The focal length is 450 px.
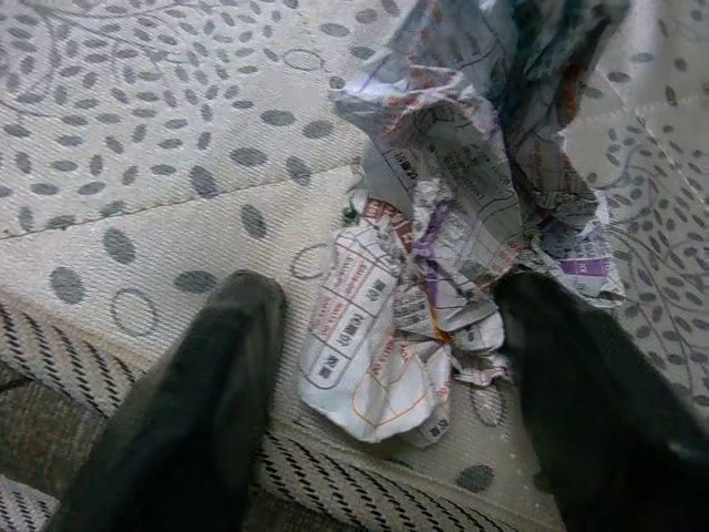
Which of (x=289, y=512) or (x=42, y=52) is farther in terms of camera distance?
(x=42, y=52)

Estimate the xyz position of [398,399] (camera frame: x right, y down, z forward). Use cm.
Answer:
(0.8, 2.5, 8.2)

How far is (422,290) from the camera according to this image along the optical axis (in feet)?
0.306

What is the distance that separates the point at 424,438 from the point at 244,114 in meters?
0.087

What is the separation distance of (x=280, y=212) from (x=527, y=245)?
58 mm

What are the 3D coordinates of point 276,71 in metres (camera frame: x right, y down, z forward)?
(-0.021, -0.052, 0.122)

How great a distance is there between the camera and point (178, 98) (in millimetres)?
116

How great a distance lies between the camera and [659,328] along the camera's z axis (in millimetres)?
107

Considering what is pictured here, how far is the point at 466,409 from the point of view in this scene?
3.56 inches

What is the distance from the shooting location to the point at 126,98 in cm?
11.3

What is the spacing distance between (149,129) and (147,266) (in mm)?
39

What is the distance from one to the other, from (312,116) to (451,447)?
84 mm

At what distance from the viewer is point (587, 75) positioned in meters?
0.074

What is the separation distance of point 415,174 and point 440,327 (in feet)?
0.105

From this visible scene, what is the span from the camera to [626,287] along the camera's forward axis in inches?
4.29

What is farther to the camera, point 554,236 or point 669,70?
point 669,70

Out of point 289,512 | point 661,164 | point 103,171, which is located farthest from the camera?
point 661,164

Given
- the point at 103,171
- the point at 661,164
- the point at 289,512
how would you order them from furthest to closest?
the point at 661,164, the point at 103,171, the point at 289,512

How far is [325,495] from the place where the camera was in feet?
0.275

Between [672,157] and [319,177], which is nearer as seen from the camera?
[319,177]

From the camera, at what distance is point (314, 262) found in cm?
10.1

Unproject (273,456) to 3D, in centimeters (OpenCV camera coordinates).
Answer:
(-1.5, 3.7, 8.7)

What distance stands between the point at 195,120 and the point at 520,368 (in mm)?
97
